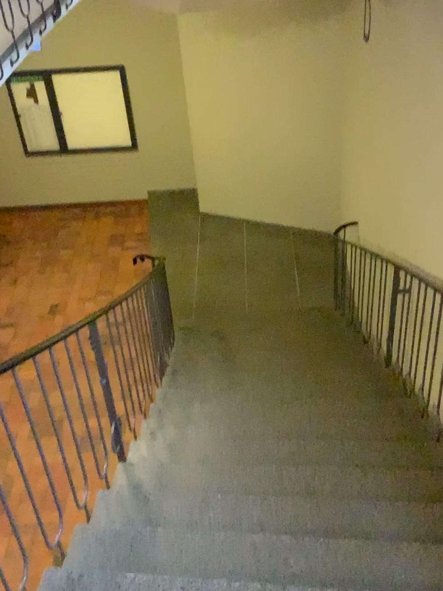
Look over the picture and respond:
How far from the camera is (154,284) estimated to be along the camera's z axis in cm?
496

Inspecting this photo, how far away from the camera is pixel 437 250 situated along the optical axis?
3852mm

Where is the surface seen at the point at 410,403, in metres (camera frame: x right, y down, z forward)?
(1.14, 0.65, 4.37)

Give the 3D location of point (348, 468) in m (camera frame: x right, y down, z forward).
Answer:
(0.60, 0.81, 3.40)

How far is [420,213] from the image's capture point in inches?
165

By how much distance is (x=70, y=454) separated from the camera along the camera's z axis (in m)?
2.82

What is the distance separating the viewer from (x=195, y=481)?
10.8 feet

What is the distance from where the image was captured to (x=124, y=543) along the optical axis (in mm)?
2732

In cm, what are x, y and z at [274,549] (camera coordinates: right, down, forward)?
(19, 92, 264)

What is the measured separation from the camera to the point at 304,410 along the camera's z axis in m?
4.30

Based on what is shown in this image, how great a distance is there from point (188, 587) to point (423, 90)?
2900 millimetres

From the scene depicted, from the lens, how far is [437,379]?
3782 mm

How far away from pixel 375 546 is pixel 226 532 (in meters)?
0.56

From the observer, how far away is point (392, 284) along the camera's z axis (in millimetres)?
4787
